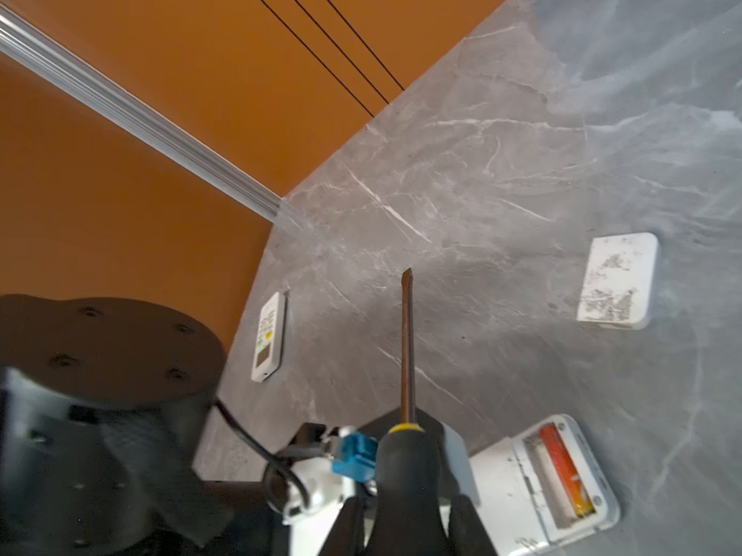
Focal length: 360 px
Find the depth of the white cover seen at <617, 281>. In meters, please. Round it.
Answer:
0.21 meters
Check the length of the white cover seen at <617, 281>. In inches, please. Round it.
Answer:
2 inches
